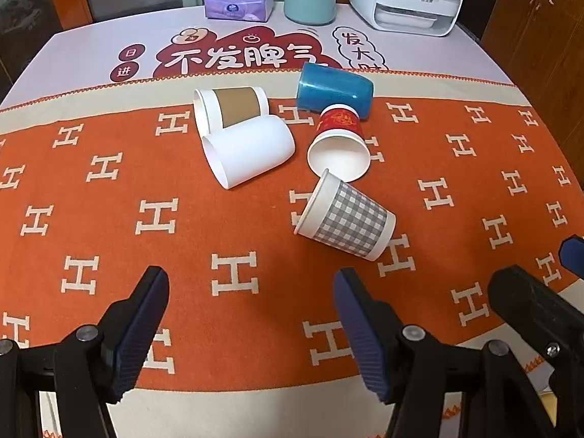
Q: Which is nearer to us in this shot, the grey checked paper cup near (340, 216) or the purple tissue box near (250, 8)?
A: grey checked paper cup
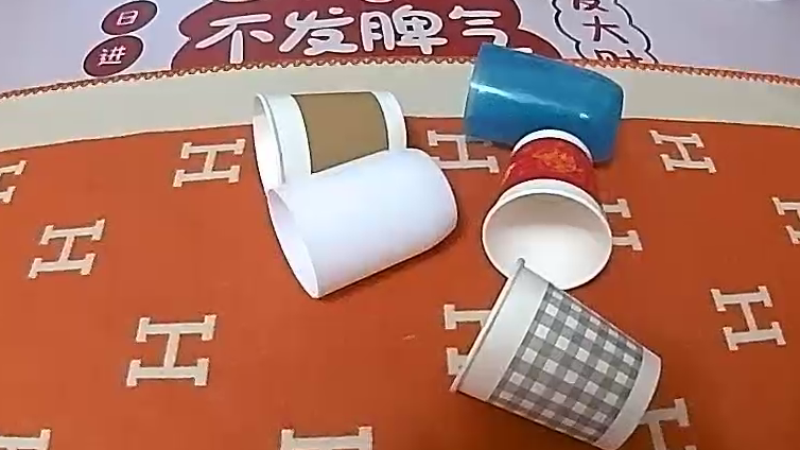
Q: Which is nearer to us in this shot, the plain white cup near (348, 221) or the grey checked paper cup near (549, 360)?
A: grey checked paper cup
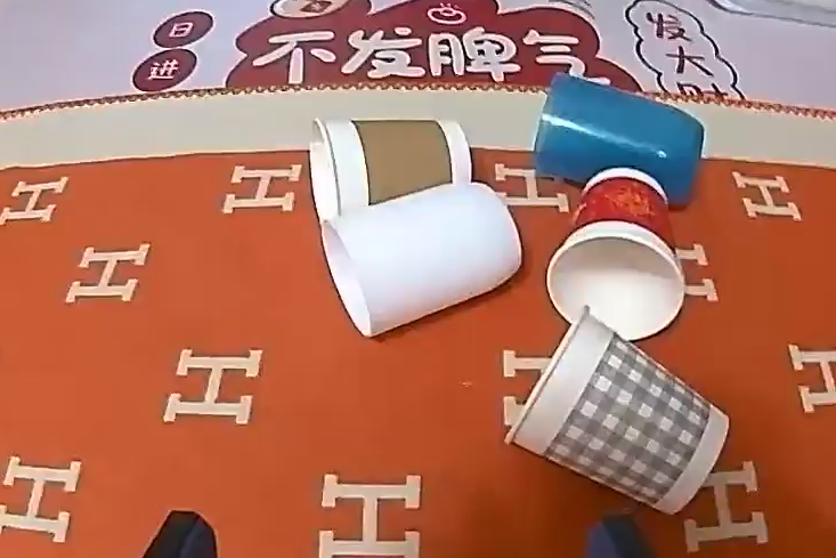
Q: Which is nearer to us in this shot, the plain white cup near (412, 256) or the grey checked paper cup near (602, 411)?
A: grey checked paper cup
